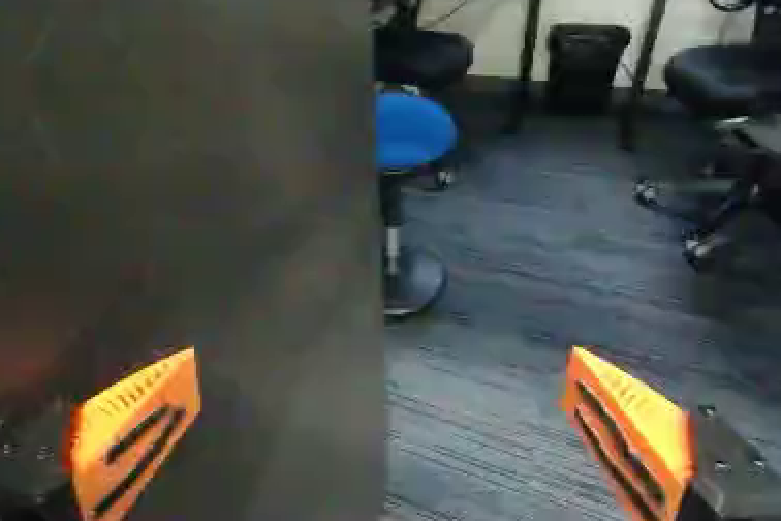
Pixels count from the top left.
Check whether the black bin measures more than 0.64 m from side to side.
No
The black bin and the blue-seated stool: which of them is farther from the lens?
black bin
